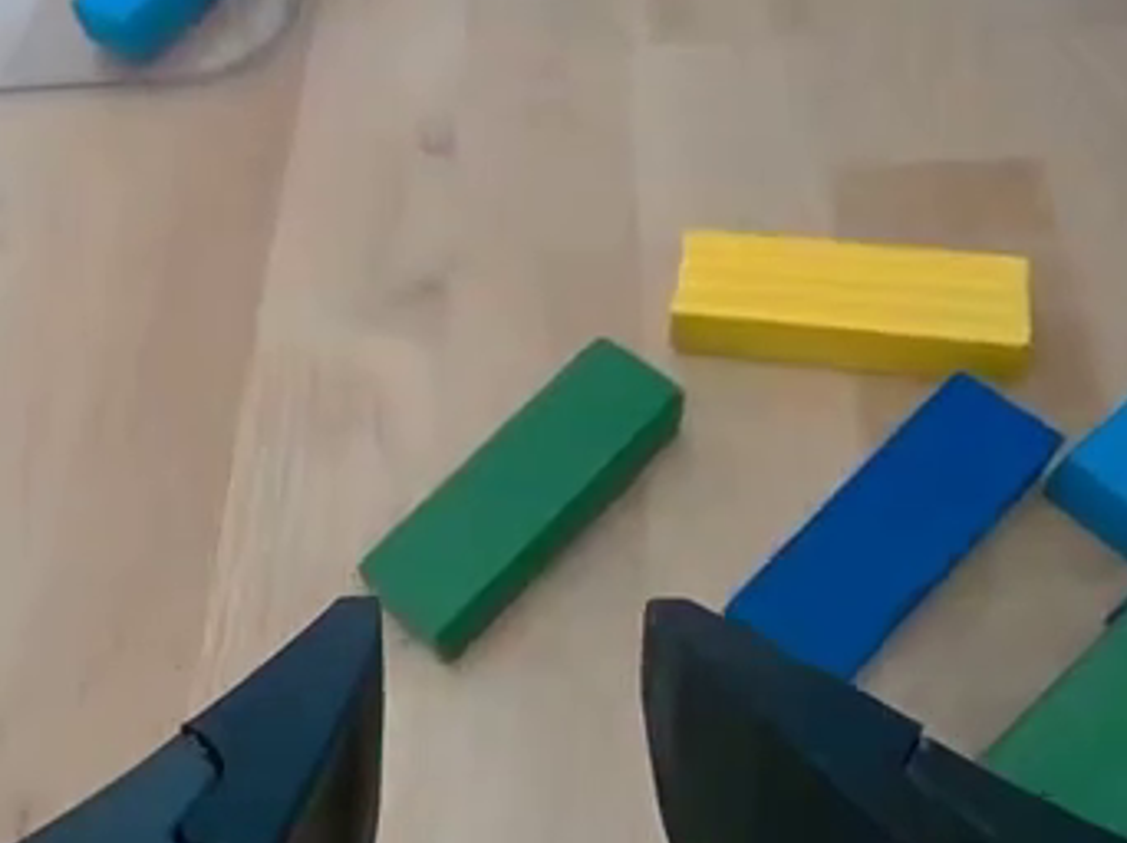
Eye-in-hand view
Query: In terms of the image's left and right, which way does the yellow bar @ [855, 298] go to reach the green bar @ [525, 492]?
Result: left
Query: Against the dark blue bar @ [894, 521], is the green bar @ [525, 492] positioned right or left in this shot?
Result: left
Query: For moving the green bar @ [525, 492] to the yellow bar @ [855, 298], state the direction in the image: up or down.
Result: up
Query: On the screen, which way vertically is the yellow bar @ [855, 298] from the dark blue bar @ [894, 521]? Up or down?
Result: up
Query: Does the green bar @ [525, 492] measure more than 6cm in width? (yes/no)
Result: no
